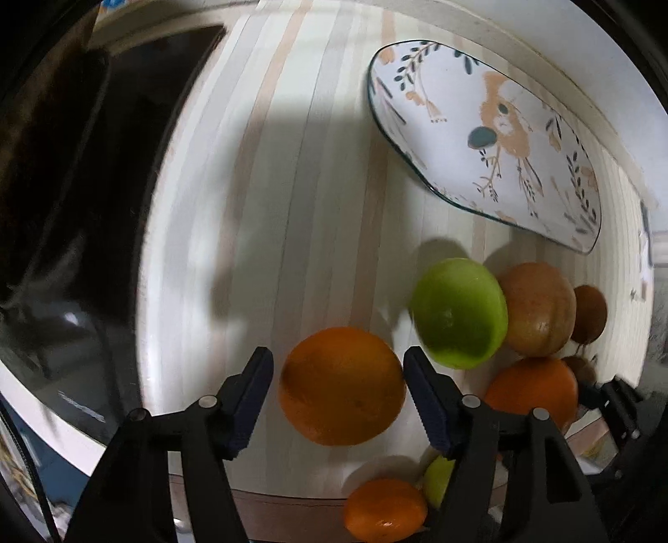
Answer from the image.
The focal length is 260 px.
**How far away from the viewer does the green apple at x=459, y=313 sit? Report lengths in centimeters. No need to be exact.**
Somewhere near 11 cm.

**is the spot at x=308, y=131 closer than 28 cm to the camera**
yes

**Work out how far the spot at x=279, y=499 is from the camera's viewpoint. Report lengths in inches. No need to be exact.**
It's roughly 5 in from the lens.

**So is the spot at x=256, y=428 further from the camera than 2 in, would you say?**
yes

